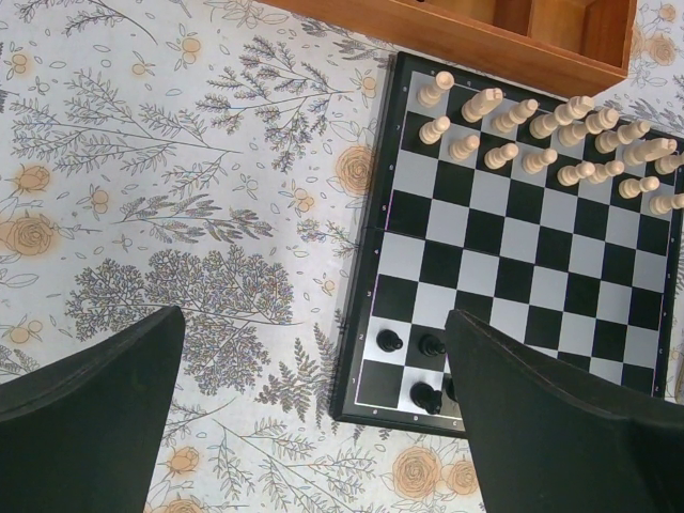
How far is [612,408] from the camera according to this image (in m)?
0.07

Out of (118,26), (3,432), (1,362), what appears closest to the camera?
(3,432)

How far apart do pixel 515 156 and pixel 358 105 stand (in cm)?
12.5

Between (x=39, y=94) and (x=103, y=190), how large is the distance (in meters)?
0.08

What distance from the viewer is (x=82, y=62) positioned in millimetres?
316

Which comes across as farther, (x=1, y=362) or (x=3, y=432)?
(x=1, y=362)

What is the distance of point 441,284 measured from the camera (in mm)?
350

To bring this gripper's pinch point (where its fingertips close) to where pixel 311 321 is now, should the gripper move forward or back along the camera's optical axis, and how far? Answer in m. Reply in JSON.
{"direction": "forward", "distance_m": 0.192}

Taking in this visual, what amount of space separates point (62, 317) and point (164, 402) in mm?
223

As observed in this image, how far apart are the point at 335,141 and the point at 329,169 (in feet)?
0.07

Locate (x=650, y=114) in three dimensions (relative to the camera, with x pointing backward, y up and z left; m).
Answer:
(-0.431, 0.130, -0.283)

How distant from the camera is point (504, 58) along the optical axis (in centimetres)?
36.7

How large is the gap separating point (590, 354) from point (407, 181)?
20.5cm

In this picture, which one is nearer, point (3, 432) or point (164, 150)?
point (3, 432)

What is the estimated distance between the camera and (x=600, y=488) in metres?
0.07

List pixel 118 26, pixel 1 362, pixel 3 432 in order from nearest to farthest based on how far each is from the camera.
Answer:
pixel 3 432
pixel 1 362
pixel 118 26

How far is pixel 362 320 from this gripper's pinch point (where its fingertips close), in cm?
18.8

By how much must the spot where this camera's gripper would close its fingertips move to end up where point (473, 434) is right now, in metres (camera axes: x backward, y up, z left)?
(0.025, -0.028, -0.044)

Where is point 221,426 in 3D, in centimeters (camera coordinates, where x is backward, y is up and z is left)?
(-32.0, -12.1, 8.5)

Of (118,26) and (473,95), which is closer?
(118,26)

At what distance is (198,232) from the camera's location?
326mm

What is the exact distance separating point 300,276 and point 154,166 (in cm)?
13.2

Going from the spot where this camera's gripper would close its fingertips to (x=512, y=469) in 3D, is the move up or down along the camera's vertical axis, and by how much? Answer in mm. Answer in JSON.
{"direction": "down", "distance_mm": 26}

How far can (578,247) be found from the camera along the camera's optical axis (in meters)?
0.38

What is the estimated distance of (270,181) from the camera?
0.34m

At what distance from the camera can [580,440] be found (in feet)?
0.24

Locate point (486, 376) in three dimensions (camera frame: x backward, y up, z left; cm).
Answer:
(-11.4, -3.0, -3.6)
